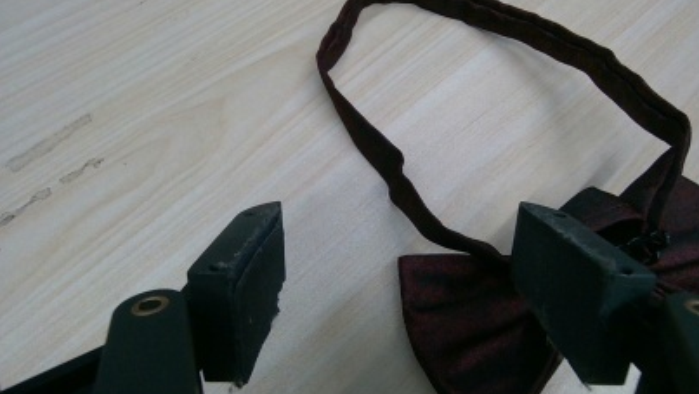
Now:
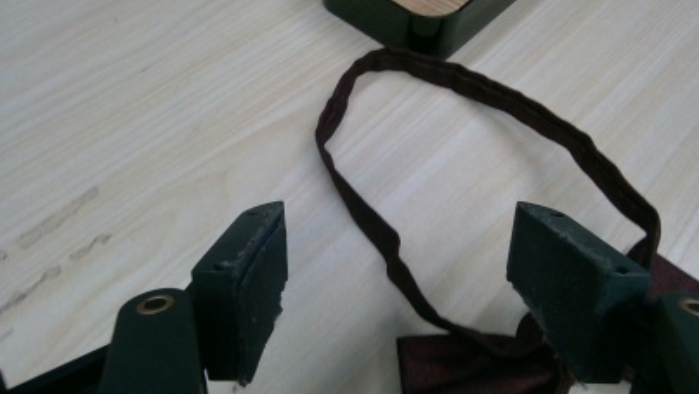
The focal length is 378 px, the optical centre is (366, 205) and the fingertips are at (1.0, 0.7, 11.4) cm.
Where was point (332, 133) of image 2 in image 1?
[335, 62]
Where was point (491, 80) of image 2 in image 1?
[505, 4]
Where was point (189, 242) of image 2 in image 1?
[183, 166]
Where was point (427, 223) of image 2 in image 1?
[434, 148]
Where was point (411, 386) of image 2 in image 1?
[413, 303]
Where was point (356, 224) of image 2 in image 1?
[358, 150]
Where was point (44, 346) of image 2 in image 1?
[32, 264]
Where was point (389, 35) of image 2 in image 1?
out of view
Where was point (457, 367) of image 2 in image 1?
[462, 287]
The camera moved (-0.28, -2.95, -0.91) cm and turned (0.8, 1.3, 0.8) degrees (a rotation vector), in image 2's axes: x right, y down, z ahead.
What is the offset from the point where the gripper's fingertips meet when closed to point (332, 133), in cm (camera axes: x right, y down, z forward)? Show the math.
Same point in image 1: (335, 62)
Lens distortion: small
Corrected for the turn = (335, 62) rotated by (-0.8, -1.3, -0.8) degrees = (325, 68)
Disparity in y = 68 - 133 = -65 px
Pixels from centre = 68 - 205 = -137 px
Depth = (focal length · move down - pixels from centre · move ahead) / disparity = (378 · (-2.95) - (-137) · (-0.91)) / (-65) = (-1115.1 - 124.67) / (-65) = -1239.77 / (-65) = 19.1 cm
Right of the camera = (x - centre x) · depth / focal length = (332 - 366) · 19.1 / 378 = -1.7 cm
Down from the camera = (y - centre y) · depth / focal length = (133 - 205) · 19.1 / 378 = -3.6 cm
Offset = (right, down, depth) - fingertips = (-1.7, -3.6, 19.1) - (1.0, 0.7, 11.4) = (-2.7, -4.3, 7.7) cm
Would closing now pinch that exact spot? no
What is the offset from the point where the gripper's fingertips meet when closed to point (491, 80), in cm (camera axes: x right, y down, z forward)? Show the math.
Same point in image 1: (505, 4)
Lens distortion: small
Corrected for the turn = (505, 4) rotated by (-0.8, -1.3, -0.8) degrees = (492, 10)
Disparity in y = 10 - 80 = -70 px
Pixels from centre = 10 - 205 = -195 px
Depth = (focal length · move down - pixels from centre · move ahead) / disparity = (378 · (-2.95) - (-195) · (-0.91)) / (-70) = (-1115.1 - 177.45) / (-70) = -1292.55 / (-70) = 18.5 cm
Right of the camera = (x - centre x) · depth / focal length = (491 - 366) · 18.5 / 378 = 6.1 cm
Down from the camera = (y - centre y) · depth / focal length = (80 - 205) · 18.5 / 378 = -6.1 cm
Offset = (right, down, depth) - fingertips = (6.1, -6.1, 18.5) - (1.0, 0.7, 11.4) = (5.1, -6.8, 7.1) cm
Would closing now pinch that exact spot? no
